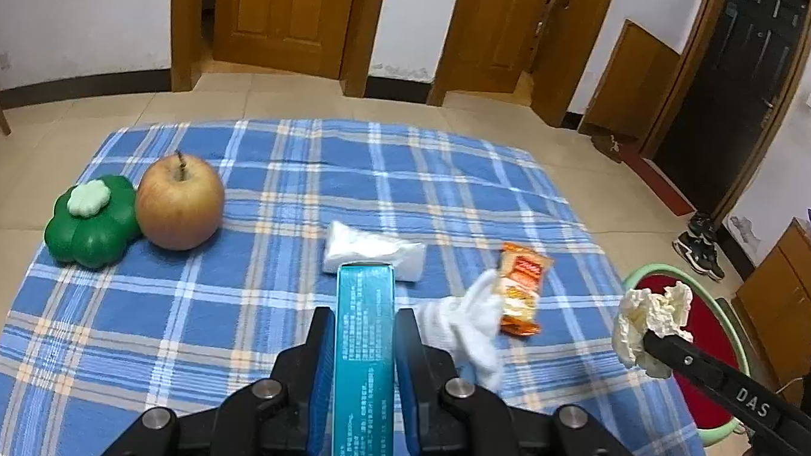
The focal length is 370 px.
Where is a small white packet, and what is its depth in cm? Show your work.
Pixel: (348, 245)
Edges: (325, 245), (423, 262)
Size in pixels = sqrt((423 - 325)^2 + (262 - 245)^2) = 99 px
Physical size: about 7.0 cm
Depth = focal length * physical size / size in pixels = 370 * 7.0 / 99 = 26.2 cm
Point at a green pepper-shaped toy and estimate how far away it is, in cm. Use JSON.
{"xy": [97, 240], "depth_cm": 21.3}
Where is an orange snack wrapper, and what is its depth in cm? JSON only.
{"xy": [524, 267], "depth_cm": 27.9}
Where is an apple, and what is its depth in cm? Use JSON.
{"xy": [181, 191], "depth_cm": 22.3}
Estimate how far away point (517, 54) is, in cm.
219.7
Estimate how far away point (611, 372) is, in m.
0.234
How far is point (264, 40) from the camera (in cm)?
181.2
